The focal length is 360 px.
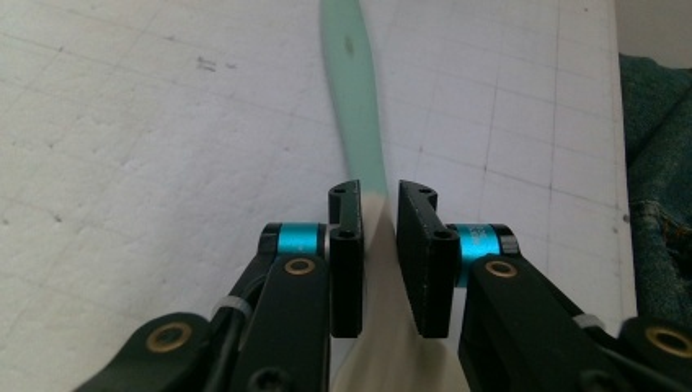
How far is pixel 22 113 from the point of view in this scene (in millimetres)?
125

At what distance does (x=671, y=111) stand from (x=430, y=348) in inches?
10.22

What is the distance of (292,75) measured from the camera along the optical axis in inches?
5.50

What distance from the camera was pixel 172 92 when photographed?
133 mm

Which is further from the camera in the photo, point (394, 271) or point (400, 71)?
point (400, 71)

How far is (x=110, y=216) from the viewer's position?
4.39 inches

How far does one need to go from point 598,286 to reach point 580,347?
78 millimetres

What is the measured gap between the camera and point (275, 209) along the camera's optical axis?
116 millimetres

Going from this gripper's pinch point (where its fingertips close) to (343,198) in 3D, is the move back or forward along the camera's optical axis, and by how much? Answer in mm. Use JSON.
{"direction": "back", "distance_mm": 26}

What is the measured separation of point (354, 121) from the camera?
132 millimetres

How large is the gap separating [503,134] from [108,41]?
16.0 cm

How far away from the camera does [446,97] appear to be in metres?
0.140

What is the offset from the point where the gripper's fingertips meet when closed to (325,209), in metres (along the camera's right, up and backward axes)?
(-0.016, 0.003, -0.003)

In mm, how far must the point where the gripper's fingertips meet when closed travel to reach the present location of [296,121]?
48

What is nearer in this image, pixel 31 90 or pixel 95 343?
pixel 95 343

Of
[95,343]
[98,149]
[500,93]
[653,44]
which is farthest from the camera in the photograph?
[653,44]

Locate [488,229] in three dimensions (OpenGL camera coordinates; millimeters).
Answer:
(31, -7, -77)

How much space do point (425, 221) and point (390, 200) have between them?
2.7 centimetres

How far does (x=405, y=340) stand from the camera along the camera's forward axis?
0.089m

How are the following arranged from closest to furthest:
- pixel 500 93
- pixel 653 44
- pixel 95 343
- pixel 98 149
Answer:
pixel 95 343 → pixel 98 149 → pixel 500 93 → pixel 653 44

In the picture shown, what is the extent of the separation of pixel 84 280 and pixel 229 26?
110 mm

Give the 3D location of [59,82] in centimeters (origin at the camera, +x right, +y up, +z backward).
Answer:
(-10.7, 4.2, -13.2)

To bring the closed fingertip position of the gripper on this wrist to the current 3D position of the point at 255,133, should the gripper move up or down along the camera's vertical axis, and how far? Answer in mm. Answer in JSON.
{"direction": "up", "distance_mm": 30}

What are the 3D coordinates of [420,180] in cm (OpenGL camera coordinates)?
(2.6, 0.5, -12.3)

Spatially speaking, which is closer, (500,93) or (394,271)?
(394,271)

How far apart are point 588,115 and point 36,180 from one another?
0.661 ft

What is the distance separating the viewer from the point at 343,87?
13.8cm
